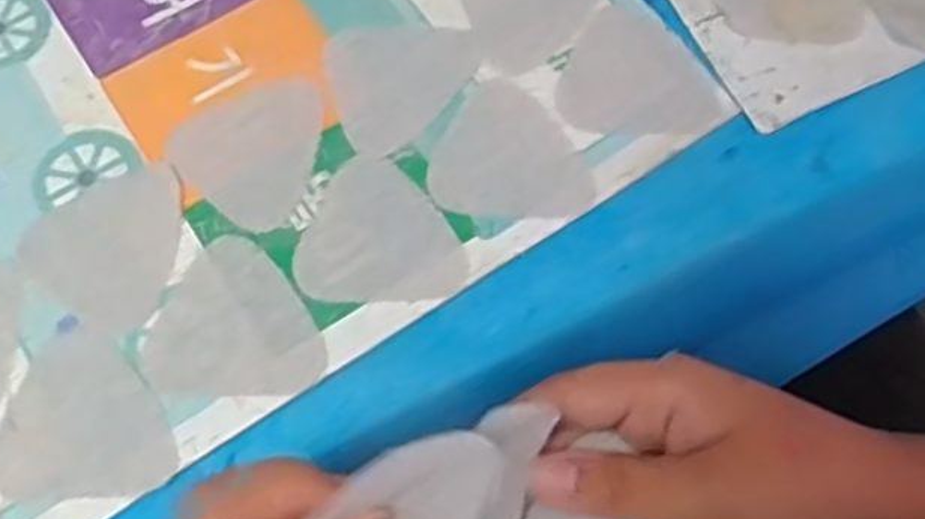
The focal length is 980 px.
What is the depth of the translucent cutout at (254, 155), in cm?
37.5
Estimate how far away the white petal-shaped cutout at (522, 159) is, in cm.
37.5
